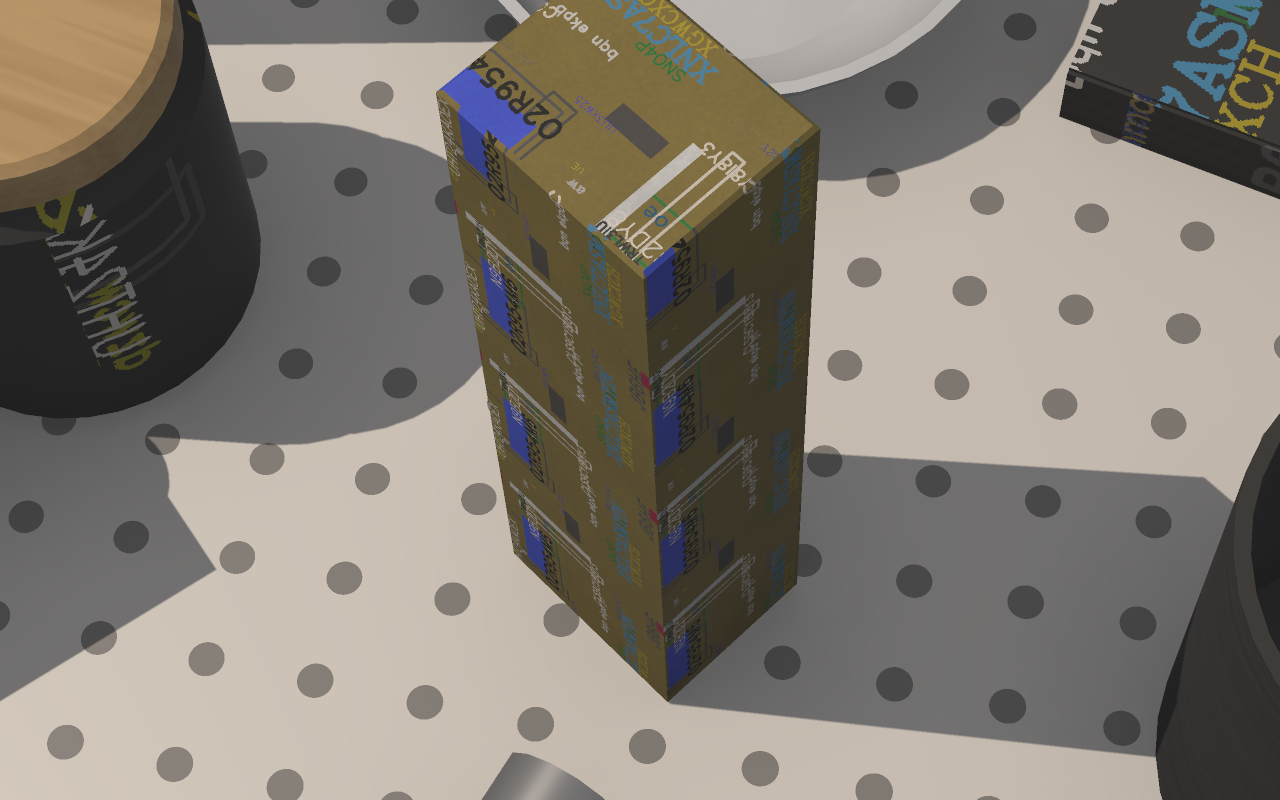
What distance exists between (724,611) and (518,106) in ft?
0.534

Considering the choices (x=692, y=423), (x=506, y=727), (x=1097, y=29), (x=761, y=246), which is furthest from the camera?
(x=1097, y=29)

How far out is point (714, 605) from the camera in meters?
0.570

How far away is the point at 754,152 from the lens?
440 mm

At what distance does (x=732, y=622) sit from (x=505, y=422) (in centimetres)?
7.4

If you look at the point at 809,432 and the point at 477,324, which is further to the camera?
the point at 809,432

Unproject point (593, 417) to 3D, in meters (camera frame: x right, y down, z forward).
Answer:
(-0.008, 0.003, 0.498)

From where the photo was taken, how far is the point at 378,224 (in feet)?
2.113

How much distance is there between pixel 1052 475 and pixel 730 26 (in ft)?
0.425

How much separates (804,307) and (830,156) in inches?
6.40

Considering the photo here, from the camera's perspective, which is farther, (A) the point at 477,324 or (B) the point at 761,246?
(A) the point at 477,324

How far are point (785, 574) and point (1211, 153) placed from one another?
0.455 ft

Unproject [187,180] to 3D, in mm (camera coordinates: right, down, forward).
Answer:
(-89, -43, 571)

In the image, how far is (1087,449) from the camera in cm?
61.5

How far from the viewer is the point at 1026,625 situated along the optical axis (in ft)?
1.960

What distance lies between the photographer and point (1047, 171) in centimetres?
64.5

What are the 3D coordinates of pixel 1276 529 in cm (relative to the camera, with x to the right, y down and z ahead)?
(12.4, 2.5, 56.4)

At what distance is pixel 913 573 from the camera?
0.603 metres

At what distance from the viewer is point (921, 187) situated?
2.114 ft

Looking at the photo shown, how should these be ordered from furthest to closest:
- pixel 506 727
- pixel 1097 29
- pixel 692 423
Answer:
1. pixel 1097 29
2. pixel 506 727
3. pixel 692 423

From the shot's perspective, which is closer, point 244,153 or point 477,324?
point 477,324

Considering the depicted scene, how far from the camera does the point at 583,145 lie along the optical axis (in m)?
0.441

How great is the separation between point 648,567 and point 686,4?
0.176 m
